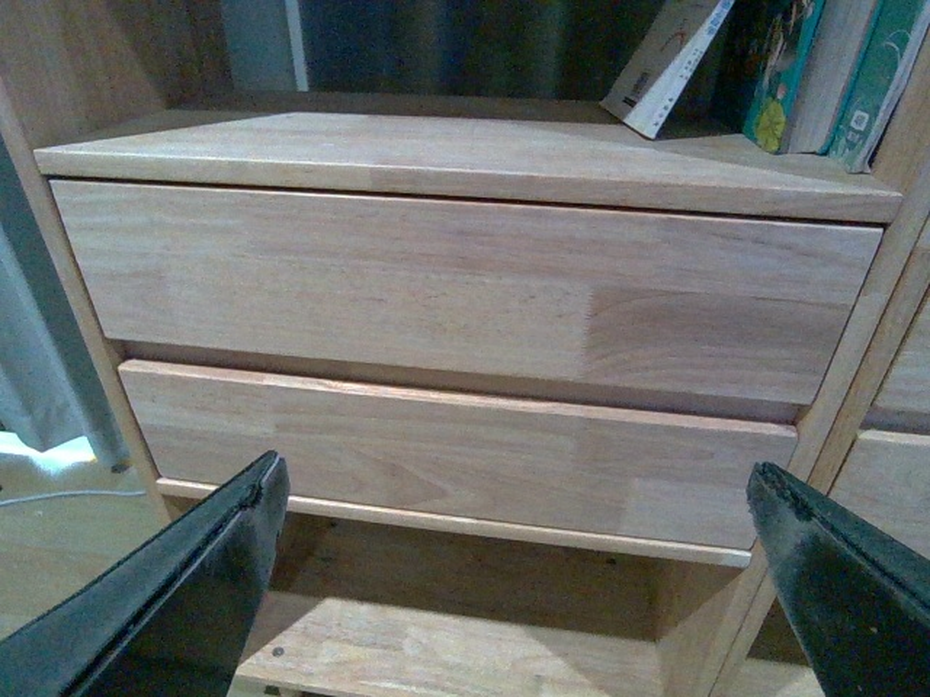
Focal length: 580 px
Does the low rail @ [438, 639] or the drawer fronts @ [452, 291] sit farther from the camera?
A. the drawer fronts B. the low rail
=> B
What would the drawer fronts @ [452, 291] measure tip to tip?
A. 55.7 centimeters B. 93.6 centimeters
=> A
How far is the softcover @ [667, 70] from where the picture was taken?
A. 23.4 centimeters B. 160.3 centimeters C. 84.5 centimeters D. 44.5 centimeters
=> D
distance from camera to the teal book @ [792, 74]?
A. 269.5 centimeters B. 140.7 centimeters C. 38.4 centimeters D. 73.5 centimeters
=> C
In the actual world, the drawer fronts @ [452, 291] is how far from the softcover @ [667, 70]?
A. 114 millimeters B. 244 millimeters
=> B
